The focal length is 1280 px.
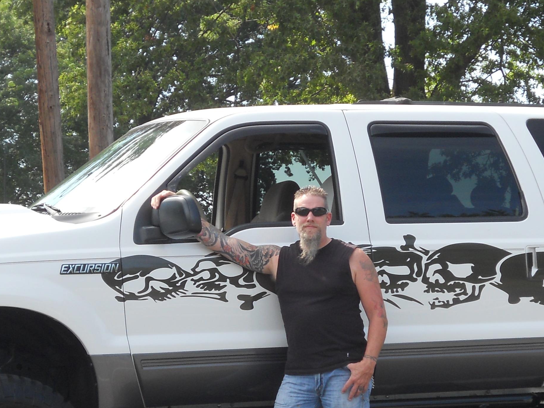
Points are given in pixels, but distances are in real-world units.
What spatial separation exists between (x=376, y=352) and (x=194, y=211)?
45.9 inches

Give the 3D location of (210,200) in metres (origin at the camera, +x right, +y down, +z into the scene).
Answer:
(-0.38, -0.02, 7.97)

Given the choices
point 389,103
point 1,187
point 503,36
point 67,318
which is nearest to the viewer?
point 67,318

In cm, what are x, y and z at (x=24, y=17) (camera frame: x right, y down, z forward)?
(-523, -392, 2723)

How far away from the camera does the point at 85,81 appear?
26.9 metres

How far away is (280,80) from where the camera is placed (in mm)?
22622

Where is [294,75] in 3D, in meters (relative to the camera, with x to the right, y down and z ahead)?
(0.40, -2.29, 22.94)

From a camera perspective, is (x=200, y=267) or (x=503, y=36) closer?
(x=200, y=267)

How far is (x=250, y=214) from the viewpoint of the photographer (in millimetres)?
7520

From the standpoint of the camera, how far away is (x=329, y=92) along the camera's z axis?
24170 mm

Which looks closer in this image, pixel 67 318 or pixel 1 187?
pixel 67 318

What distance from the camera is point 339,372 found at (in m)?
6.52

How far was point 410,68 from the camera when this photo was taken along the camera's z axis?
2301 centimetres

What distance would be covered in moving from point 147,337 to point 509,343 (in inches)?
81.6

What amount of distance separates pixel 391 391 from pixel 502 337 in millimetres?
699

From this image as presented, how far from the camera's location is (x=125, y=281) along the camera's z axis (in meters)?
6.51

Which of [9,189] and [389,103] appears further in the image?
[9,189]

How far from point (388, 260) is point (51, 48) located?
10.4m

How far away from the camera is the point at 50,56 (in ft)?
53.9

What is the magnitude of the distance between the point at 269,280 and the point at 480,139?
1.60 meters

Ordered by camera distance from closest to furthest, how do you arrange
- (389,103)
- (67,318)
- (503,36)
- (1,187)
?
(67,318)
(389,103)
(503,36)
(1,187)

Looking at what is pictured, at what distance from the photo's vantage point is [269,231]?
6.81 metres

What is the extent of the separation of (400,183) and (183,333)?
59.6 inches
